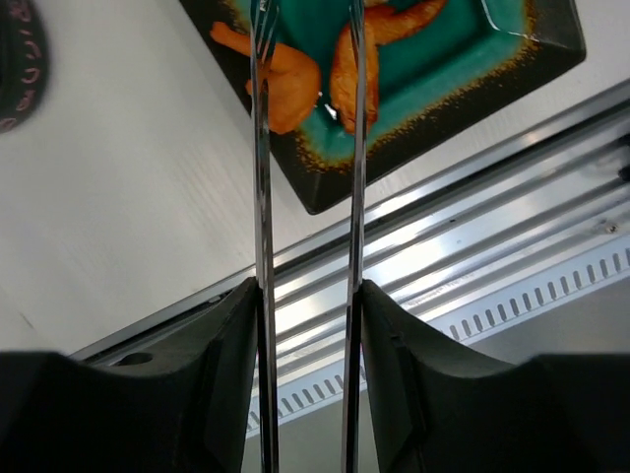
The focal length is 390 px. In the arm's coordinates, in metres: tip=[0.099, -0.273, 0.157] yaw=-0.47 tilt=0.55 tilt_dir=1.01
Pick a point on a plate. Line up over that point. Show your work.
Plate: at (484, 53)
Spot straight below the gripper: (303, 212)
Gap right in the image: about 0.117 m
Gap up in the image: about 0.105 m
Image right, in the arm's axes = (cos(yaw), sin(yaw)) = (cos(-0.47), sin(-0.47)) = (0.892, -0.453)
Image up, in the arm's axes = (-sin(yaw), cos(yaw)) = (0.453, 0.892)
Move = gap right * image right + gap up * image up = 0.117 * (0.892, -0.453) + 0.105 * (0.453, 0.892) = (0.152, 0.041) m
Goal = tip + move = (0.099, -0.273) + (0.152, 0.041) = (0.251, -0.232) m
Length of the move = sqrt(0.152^2 + 0.041^2) = 0.157 m
Lined up already (within 0.02 m)? 0.157 >= 0.02, so no
